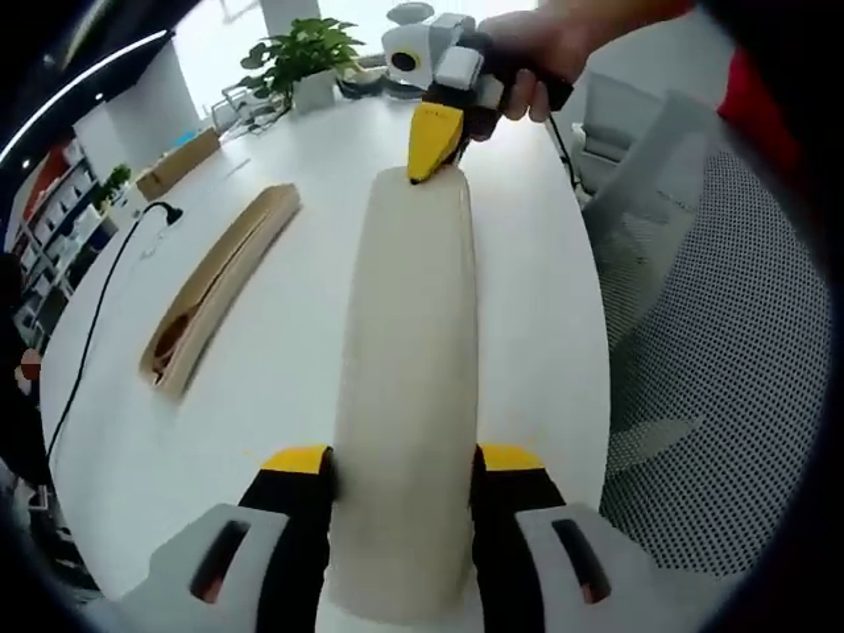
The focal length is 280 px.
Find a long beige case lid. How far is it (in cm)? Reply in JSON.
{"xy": [409, 330], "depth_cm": 10.7}
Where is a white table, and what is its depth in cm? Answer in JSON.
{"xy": [292, 396], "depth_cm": 14.6}
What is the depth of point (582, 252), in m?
0.190
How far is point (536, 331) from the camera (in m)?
0.155
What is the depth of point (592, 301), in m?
0.164
